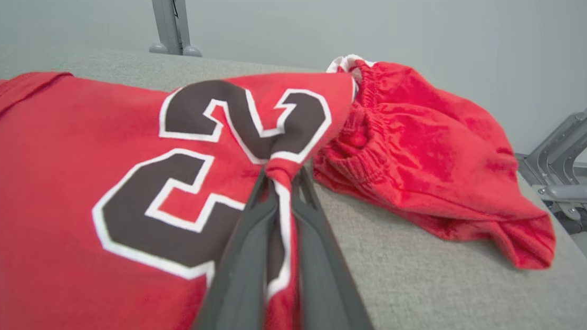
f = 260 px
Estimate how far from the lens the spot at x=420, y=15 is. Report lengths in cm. About 50.9 centimetres.
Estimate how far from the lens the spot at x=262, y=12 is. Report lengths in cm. About 49.6 centimetres.
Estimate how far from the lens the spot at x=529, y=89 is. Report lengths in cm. About 63.7 centimetres.
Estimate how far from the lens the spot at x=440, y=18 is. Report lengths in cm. About 51.4 centimetres.
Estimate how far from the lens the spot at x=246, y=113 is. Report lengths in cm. About 10.4 centimetres.
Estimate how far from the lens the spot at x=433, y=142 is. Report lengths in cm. About 16.8 centimetres.
